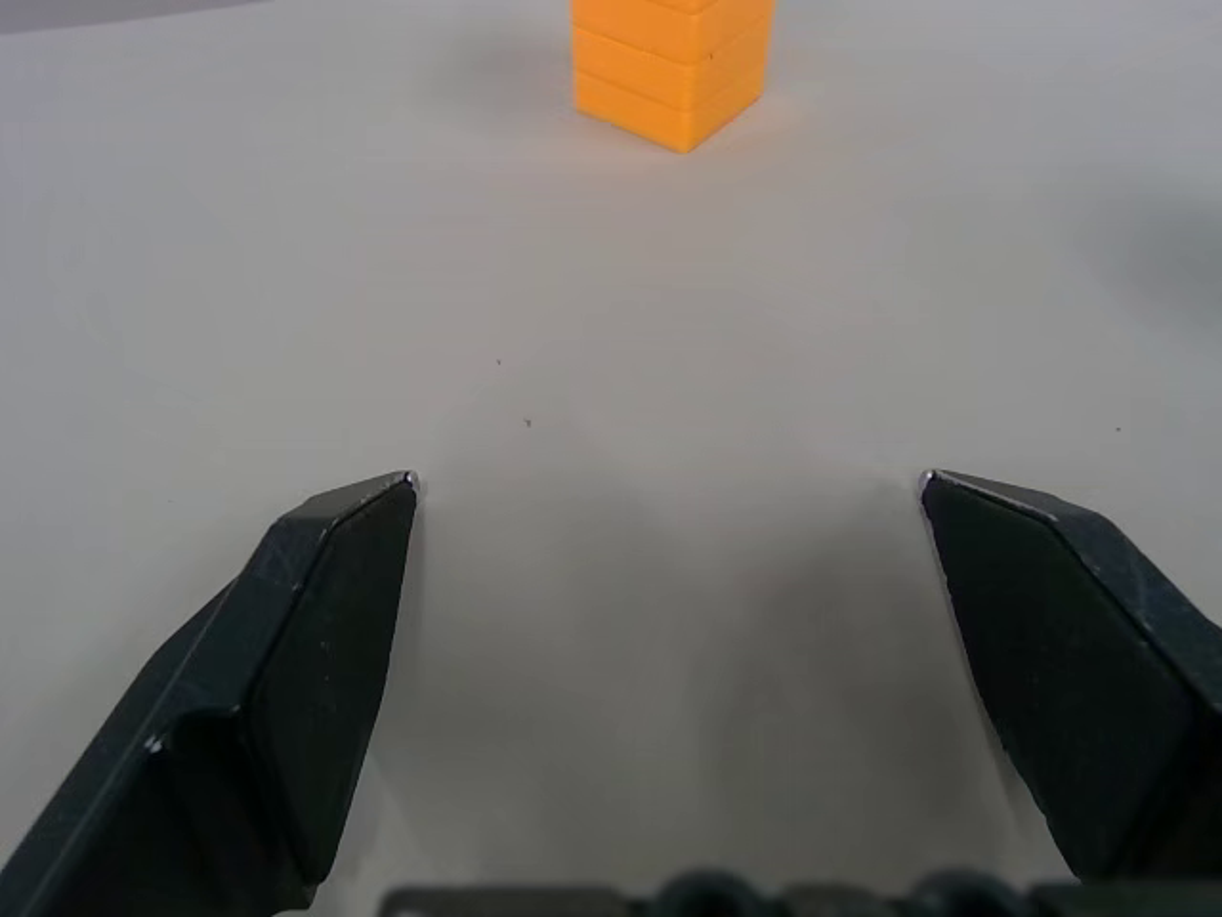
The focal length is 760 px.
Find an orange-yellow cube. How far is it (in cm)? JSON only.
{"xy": [674, 69], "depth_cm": 15.1}
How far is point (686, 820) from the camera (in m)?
0.081
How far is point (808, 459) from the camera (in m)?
0.108
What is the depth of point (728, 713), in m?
0.089
